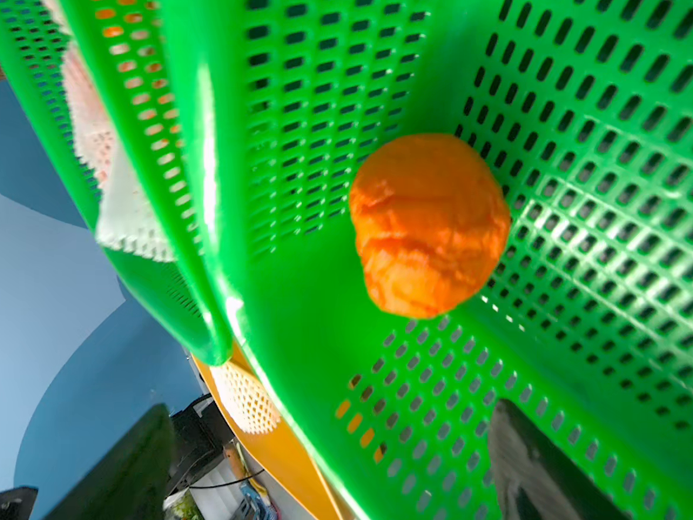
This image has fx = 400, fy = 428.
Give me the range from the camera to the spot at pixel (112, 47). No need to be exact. 0.15 m
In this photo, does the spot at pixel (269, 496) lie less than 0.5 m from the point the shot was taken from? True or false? False
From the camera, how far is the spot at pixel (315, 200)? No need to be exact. 0.16 m
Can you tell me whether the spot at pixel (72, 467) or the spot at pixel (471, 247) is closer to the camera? The spot at pixel (471, 247)
